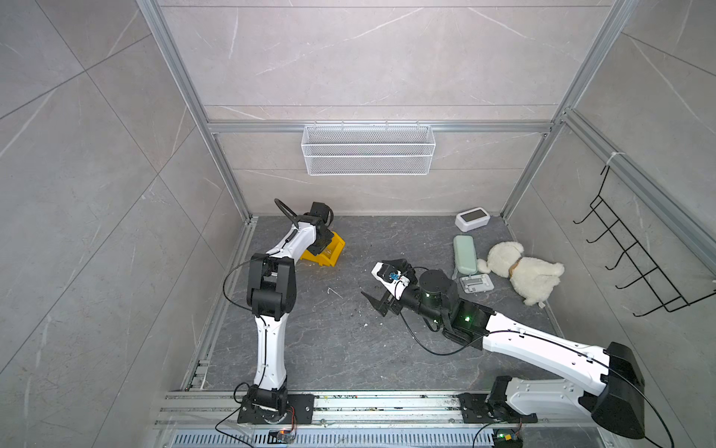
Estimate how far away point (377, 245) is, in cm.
112.6
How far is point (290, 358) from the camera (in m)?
0.84
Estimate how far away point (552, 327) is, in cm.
95.8
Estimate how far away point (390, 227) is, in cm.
119.4
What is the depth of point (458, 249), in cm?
107.3
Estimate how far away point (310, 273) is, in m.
1.04
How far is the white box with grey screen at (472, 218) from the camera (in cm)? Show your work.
True size ≈ 15.6 cm
Endpoints: (455, 224), (488, 213)
Apparent size = √((488 - 455)² + (224 - 213)²) = 35 px
Focal length ≈ 270 px
Depth = focal length × true size / apparent size = 270 × 15.6 / 35 = 120.3 cm
